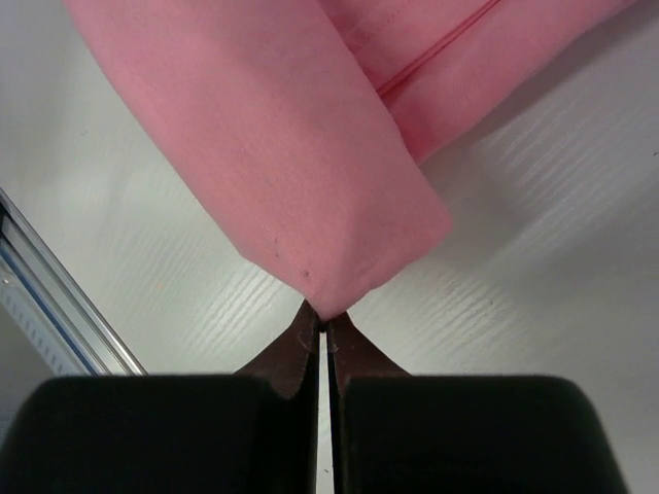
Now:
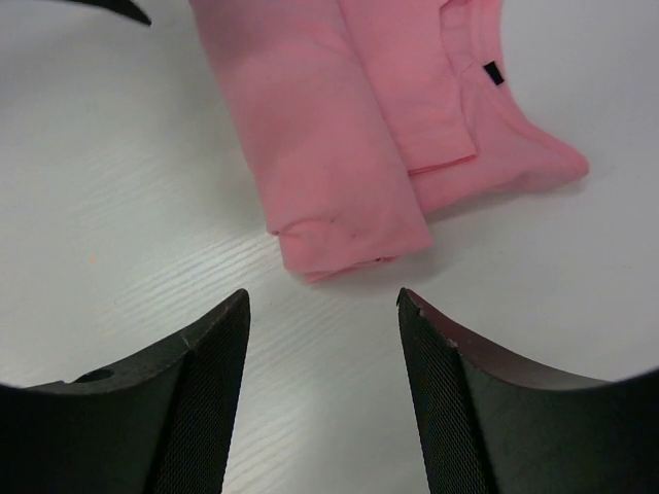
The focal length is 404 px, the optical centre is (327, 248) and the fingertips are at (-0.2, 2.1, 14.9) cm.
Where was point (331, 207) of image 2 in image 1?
[265, 232]
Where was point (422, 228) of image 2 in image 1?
[433, 206]
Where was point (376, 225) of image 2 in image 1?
[332, 245]
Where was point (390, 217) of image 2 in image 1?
[349, 221]
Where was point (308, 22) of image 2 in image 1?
out of view
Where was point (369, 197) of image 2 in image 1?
[307, 196]
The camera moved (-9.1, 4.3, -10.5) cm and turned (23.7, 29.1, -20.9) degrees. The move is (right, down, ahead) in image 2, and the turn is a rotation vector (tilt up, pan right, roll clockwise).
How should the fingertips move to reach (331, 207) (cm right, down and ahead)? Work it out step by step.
In image 1: (265, 232)
Lens distortion: small
Corrected for the turn = (265, 232) rotated by (-23.7, -29.1, 20.9) degrees = (-21, 348)
Disparity in x = -21 - 331 = -352 px
Pixels from centre = -21 - 327 = -348 px
Depth = (focal length · move right - pixels from centre · move ahead) / disparity = (404 · (-9.1) - (-348) · (-10.5)) / (-352) = (-3676.4 - 3654) / (-352) = -7330.4 / (-352) = 20.8 cm
Right of the camera = (x - centre x) · depth / focal length = (331 - 327) · 20.8 / 404 = 0.2 cm
Down from the camera = (y - centre y) · depth / focal length = (207 - 248) · 20.8 / 404 = -2.1 cm
From the fingertips = (right, down, depth) - fingertips = (0.2, -2.1, 20.8) - (-0.2, 2.1, 14.9) = (0.4, -4.2, 5.9) cm
Would closing now pinch that exact spot? no
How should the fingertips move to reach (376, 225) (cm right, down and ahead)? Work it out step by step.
In image 1: (332, 245)
Lens distortion: small
Corrected for the turn = (332, 245) rotated by (-23.7, -29.1, 20.9) degrees = (65, 392)
Disparity in x = 65 - 376 = -311 px
Pixels from centre = 65 - 327 = -262 px
Depth = (focal length · move right - pixels from centre · move ahead) / disparity = (404 · (-9.1) - (-262) · (-10.5)) / (-311) = (-3676.4 - 2751) / (-311) = -6427.4 / (-311) = 20.7 cm
Right of the camera = (x - centre x) · depth / focal length = (376 - 327) · 20.7 / 404 = 2.5 cm
Down from the camera = (y - centre y) · depth / focal length = (225 - 248) · 20.7 / 404 = -1.2 cm
From the fingertips = (right, down, depth) - fingertips = (2.5, -1.2, 20.7) - (-0.2, 2.1, 14.9) = (2.7, -3.3, 5.8) cm
Would closing now pinch that exact spot? no
